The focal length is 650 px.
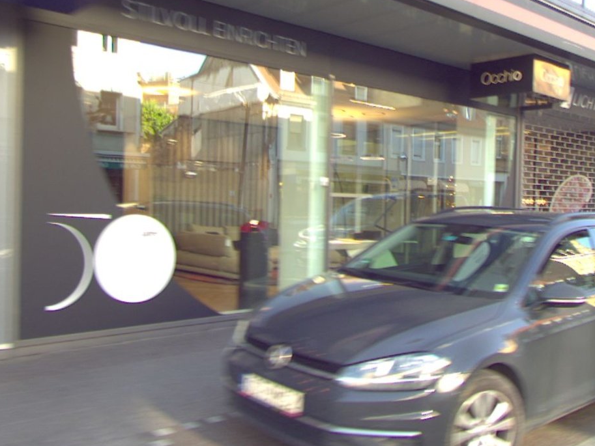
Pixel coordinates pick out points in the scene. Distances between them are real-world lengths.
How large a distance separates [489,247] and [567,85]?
191 inches

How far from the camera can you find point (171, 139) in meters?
12.5

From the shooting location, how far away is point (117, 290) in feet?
20.7

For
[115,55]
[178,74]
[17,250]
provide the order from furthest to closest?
1. [178,74]
2. [115,55]
3. [17,250]

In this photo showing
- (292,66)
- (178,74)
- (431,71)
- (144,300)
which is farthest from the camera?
(431,71)

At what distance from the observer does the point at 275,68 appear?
27.4 feet

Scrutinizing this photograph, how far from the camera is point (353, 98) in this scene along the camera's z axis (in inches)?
420

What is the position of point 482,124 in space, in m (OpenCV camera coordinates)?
(3.10, -1.59, 10.87)

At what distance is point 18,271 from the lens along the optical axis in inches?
222

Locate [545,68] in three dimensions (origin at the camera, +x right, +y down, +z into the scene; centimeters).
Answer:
(335, -203, 877)

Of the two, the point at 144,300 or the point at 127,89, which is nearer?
the point at 144,300

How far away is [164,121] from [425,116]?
5089 millimetres

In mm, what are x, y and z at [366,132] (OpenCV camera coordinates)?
(1683, -2137, 15853)

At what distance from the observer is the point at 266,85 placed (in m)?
9.55

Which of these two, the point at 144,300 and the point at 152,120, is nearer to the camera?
the point at 144,300

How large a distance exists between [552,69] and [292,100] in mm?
3620

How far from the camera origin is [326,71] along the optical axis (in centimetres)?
799

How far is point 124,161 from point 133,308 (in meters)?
7.25

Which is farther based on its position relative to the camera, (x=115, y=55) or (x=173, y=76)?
(x=173, y=76)

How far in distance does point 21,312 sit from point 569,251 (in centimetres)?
452

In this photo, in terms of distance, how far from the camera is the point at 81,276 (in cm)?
603

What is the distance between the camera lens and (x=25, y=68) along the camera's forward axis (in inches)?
221

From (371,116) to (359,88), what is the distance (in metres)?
3.36
